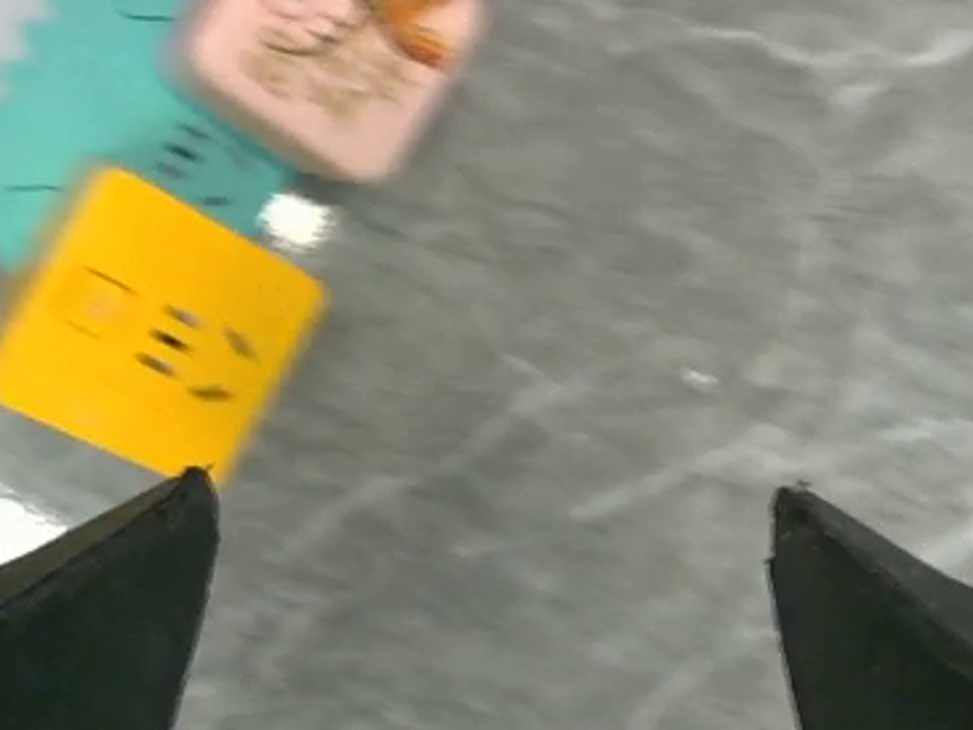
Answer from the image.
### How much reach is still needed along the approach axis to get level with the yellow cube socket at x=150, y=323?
8 centimeters

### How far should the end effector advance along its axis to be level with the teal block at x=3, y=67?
15 centimeters

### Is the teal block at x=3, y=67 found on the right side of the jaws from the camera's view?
No

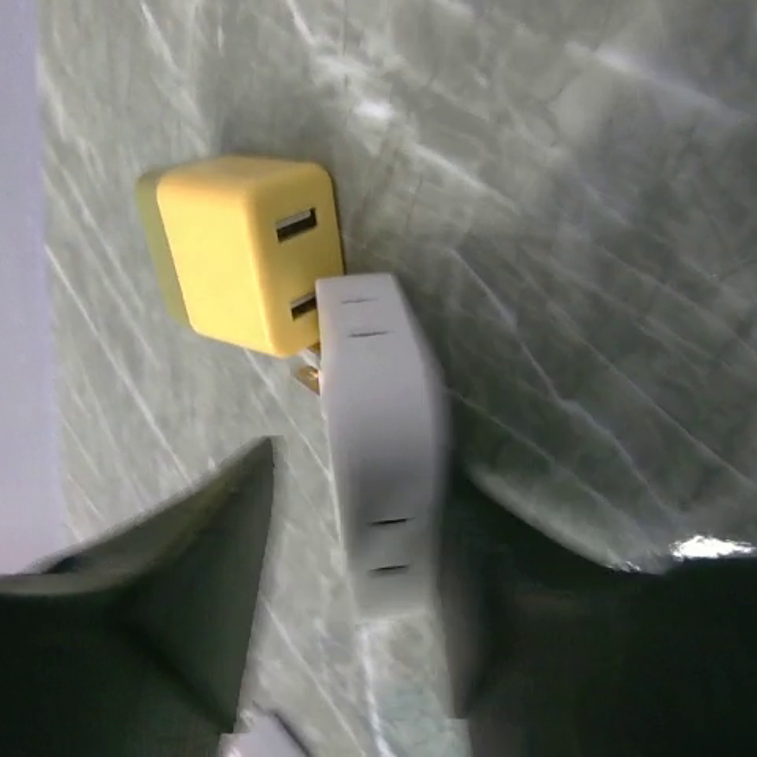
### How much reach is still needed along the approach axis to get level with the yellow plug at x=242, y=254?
2 centimeters

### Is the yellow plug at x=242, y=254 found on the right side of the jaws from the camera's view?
No

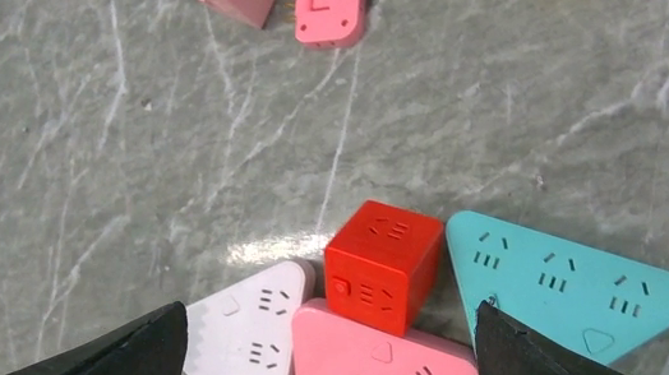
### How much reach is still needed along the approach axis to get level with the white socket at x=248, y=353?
11 centimeters

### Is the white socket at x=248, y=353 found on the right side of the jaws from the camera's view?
No

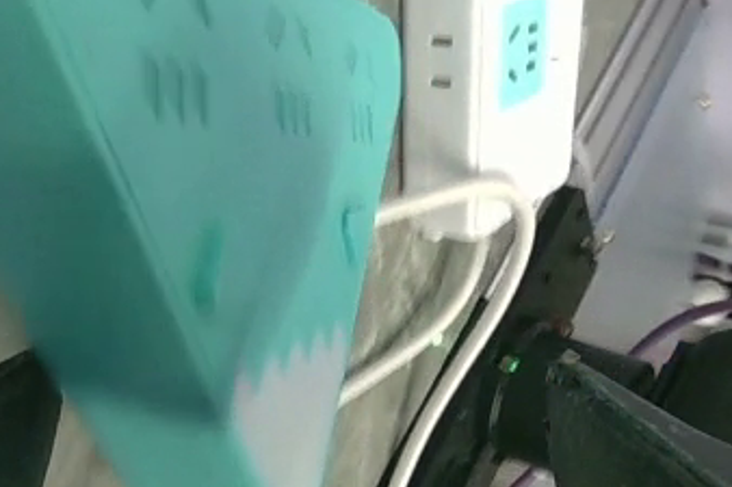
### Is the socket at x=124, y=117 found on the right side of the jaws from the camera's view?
No

